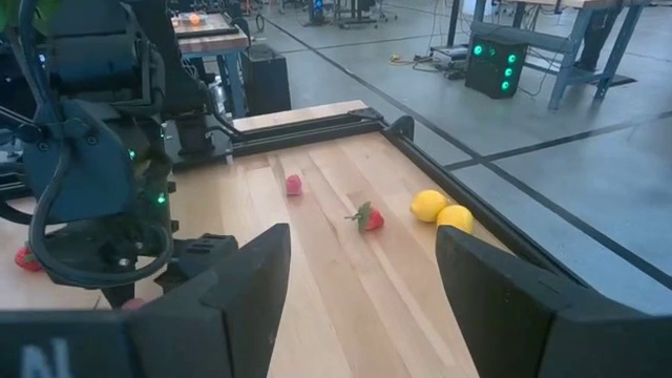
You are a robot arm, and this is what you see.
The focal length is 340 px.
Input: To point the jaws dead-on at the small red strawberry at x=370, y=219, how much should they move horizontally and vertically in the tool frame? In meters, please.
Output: right 0.034m and down 0.142m
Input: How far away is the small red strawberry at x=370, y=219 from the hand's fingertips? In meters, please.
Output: 0.347m
